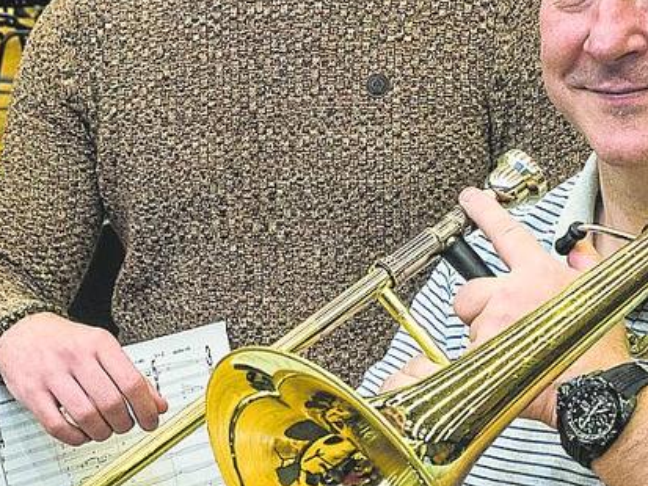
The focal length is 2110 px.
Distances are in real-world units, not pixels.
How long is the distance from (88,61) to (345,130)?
1.07 feet

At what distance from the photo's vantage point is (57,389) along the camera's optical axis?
2.22 meters

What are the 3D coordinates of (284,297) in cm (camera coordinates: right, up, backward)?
(-5, -6, -247)

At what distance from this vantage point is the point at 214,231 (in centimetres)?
249

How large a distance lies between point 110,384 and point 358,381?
34 cm

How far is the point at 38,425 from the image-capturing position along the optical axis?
2.29 metres

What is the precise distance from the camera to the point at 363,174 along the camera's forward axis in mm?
2453

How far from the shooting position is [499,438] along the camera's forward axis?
2.02 meters

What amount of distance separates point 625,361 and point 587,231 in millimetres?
279

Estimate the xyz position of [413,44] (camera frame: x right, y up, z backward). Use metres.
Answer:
(0.10, 0.23, -2.46)

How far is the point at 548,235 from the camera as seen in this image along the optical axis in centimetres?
211

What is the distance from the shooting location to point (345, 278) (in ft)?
8.06

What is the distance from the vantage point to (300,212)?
2.47m

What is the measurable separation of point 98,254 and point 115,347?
63cm

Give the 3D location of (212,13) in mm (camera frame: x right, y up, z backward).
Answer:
(-132, 273, -2500)

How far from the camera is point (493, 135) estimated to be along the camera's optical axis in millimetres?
2482

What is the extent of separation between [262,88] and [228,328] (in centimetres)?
29

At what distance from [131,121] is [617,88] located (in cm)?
79
